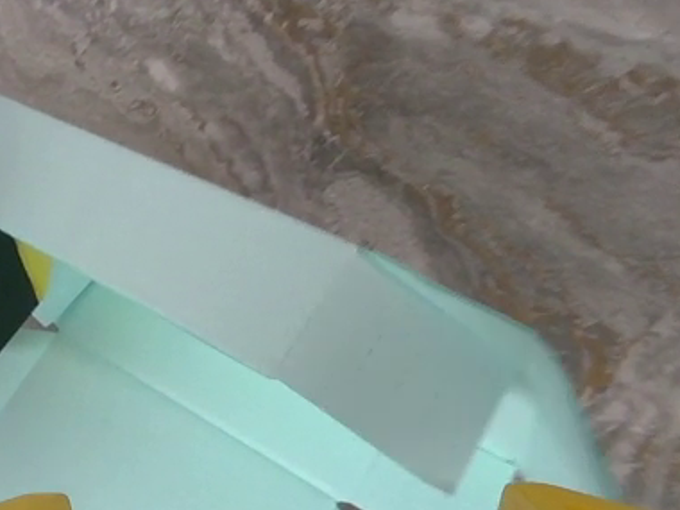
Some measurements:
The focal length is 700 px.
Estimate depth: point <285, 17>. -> 415 mm
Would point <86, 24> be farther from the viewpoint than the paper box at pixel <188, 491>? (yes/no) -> yes
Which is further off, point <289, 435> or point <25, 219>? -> point <289, 435>
